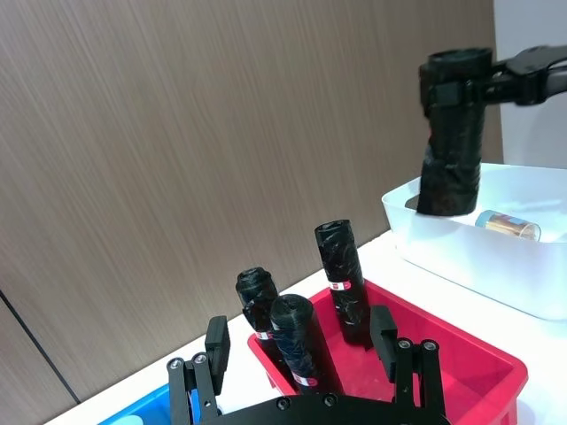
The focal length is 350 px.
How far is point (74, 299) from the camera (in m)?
0.495
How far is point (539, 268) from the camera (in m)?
0.377
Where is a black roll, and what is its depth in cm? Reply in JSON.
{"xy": [298, 334], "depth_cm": 30.1}
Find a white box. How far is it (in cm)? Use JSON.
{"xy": [518, 272], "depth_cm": 40.2}
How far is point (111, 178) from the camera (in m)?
0.488
